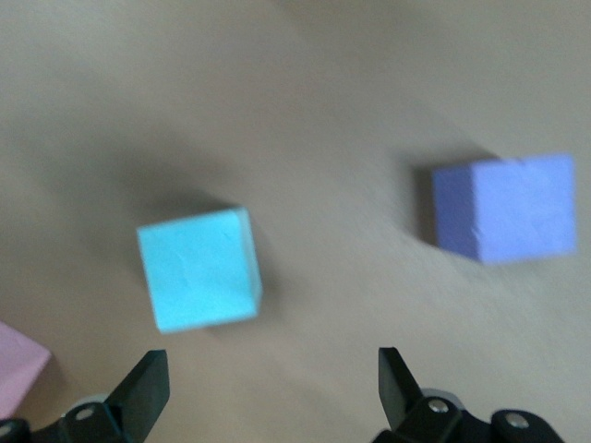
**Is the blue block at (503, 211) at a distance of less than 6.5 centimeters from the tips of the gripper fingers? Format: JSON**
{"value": false}

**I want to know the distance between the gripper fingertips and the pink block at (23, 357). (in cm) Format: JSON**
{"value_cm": 22.6}

